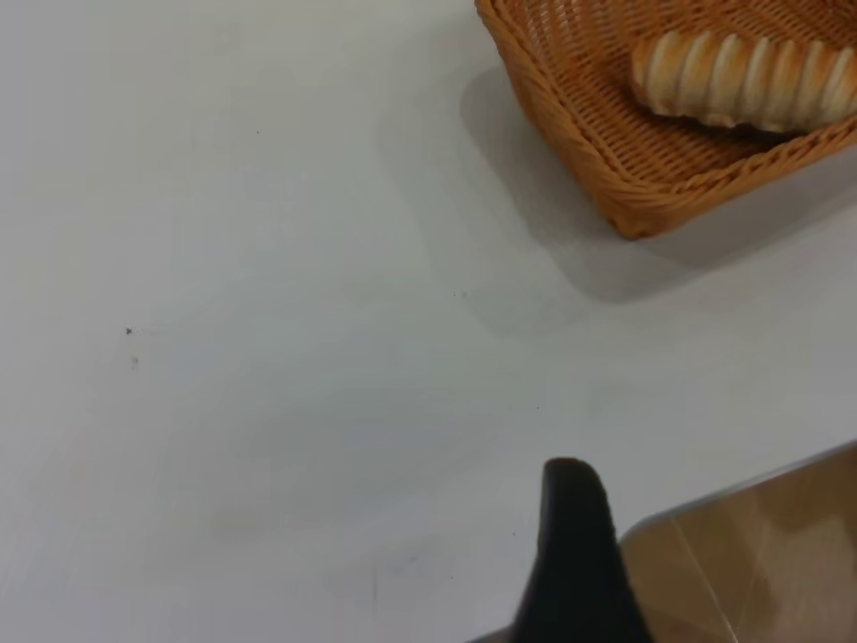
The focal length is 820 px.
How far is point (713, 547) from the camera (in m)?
1.38
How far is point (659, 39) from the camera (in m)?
0.51
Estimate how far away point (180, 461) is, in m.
0.45
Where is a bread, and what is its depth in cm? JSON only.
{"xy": [743, 81], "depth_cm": 47.9}
